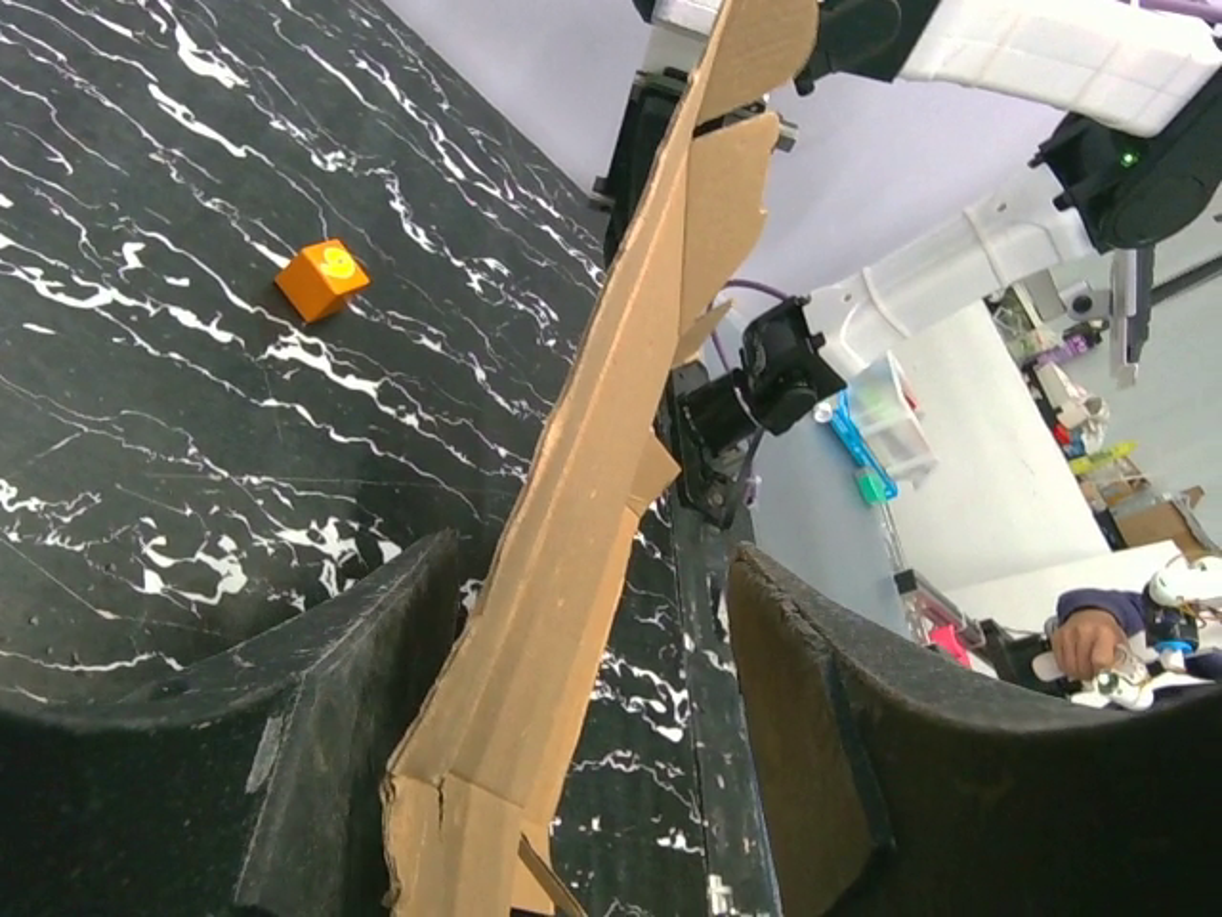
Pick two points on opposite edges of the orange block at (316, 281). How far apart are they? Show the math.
Real size ≈ 3.9 cm
Edges: (290, 302), (351, 256)
Apparent size = √((351 - 290)² + (302 - 256)²) = 76 px
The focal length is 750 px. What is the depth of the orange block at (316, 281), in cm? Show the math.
Distance = focal length × real size / apparent size = 750 × 3.9 / 76 = 38.5 cm
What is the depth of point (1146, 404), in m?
2.561
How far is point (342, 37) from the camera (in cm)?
54.1
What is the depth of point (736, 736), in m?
0.534
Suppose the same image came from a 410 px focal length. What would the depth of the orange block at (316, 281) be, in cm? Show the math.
Distance = focal length × real size / apparent size = 410 × 3.9 / 76 = 21.0 cm
